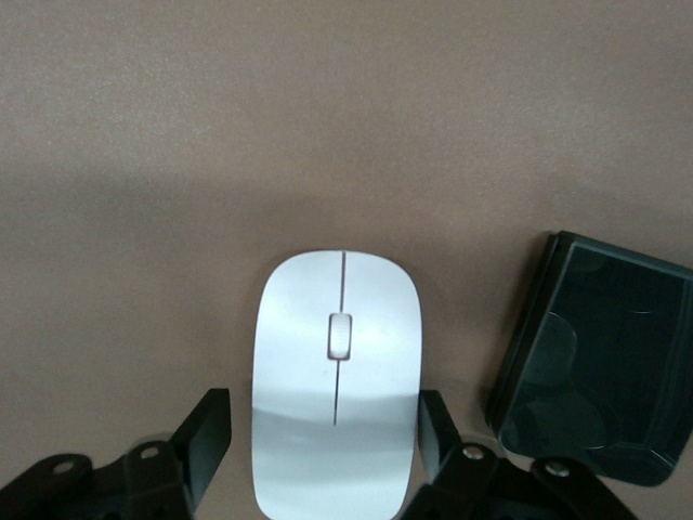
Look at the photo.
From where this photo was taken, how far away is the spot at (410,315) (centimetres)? 13.5 centimetres.
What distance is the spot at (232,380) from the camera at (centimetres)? 15.8 centimetres.
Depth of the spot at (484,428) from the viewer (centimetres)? 16.4 centimetres.
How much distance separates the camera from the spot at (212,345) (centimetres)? 15.6 centimetres.
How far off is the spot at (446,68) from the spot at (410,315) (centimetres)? 8.3 centimetres.
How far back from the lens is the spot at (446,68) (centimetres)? 14.0 centimetres.
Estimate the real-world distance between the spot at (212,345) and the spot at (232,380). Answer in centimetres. 1.6 centimetres.
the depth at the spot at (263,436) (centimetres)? 13.8 centimetres.
